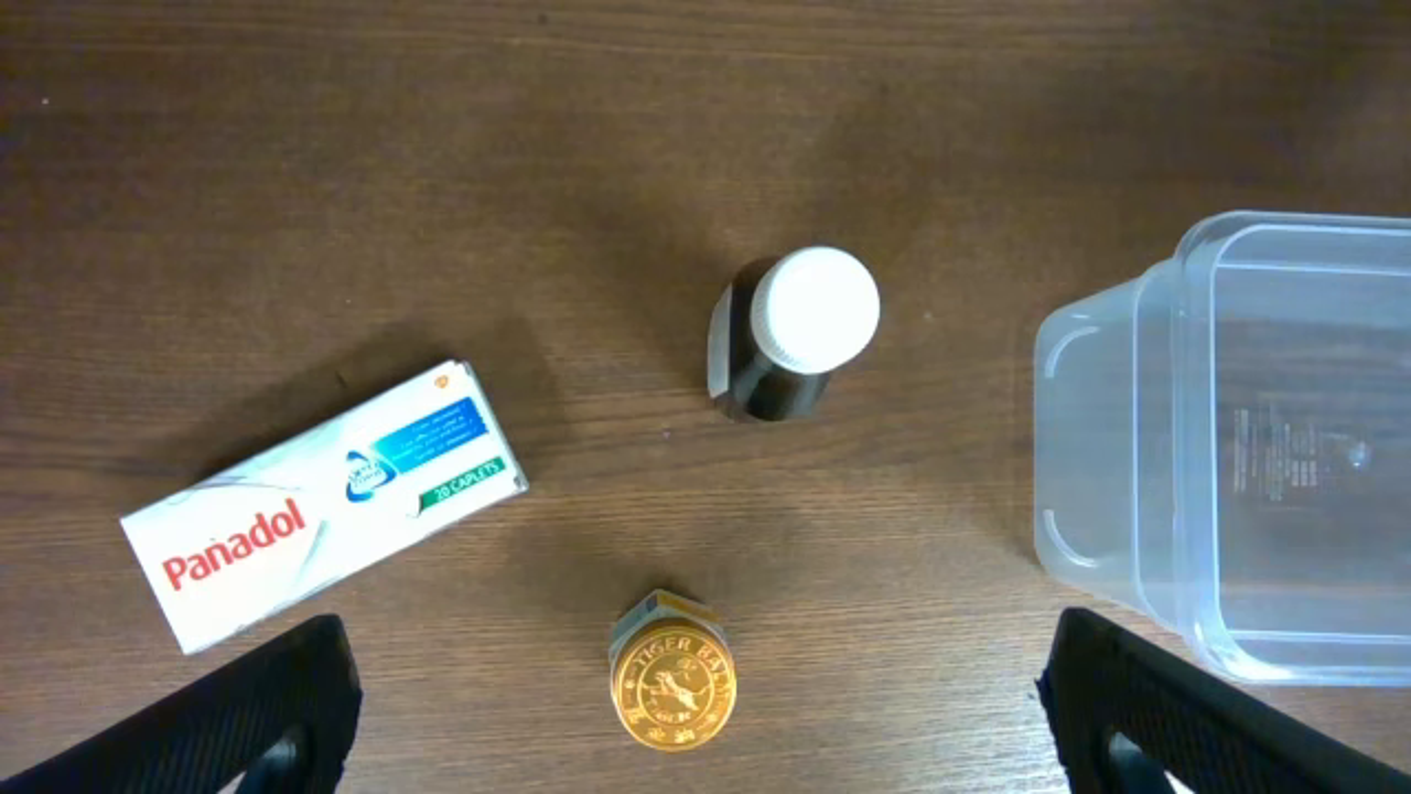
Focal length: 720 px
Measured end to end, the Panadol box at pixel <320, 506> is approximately 123 mm.
